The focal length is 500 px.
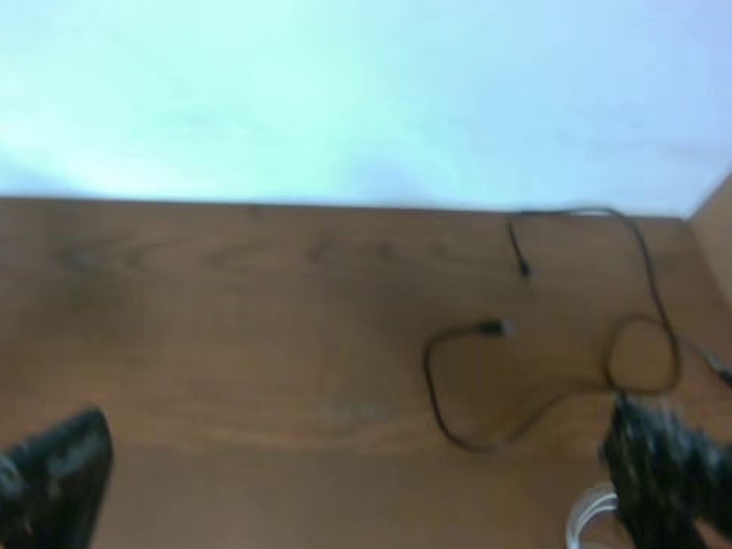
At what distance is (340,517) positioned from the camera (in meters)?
0.486

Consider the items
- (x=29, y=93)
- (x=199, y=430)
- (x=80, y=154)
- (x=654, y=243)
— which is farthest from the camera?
(x=654, y=243)

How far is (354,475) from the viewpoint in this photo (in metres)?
0.511

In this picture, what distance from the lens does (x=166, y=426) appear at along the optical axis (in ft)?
1.712

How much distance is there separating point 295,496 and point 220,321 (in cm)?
22.4

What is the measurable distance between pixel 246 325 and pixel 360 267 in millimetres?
169

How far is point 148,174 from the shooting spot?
668mm

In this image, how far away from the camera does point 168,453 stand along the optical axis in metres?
0.506

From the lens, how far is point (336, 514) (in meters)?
0.487

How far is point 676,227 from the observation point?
753mm

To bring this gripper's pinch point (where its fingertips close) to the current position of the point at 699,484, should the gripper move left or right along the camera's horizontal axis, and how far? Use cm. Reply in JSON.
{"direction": "right", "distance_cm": 5.2}

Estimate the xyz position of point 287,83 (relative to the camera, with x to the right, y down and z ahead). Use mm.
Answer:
(-91, -220, 564)

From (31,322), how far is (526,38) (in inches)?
25.84

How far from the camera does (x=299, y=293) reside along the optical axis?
2.078 ft

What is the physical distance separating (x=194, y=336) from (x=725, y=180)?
0.741 metres

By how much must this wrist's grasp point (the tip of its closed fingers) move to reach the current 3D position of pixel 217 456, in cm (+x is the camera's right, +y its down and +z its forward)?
(-15.1, 15.5, 41.4)

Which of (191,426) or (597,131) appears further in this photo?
(597,131)

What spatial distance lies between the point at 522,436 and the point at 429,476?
11.5cm

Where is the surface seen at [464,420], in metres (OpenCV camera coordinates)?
(0.109, 0.162, 0.554)

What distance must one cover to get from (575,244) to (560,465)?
0.320 m

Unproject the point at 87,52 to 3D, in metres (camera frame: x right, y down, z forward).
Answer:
(-0.305, -0.243, 0.524)

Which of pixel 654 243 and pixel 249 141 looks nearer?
pixel 249 141

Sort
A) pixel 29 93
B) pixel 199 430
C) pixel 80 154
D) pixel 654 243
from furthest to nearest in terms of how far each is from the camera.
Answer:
1. pixel 654 243
2. pixel 80 154
3. pixel 29 93
4. pixel 199 430

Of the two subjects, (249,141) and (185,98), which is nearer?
(185,98)

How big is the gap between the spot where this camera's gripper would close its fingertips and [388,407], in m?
0.475

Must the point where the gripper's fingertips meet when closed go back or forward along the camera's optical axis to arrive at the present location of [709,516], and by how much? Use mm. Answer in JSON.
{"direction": "back", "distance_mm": 24}

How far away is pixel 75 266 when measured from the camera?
2.064 ft
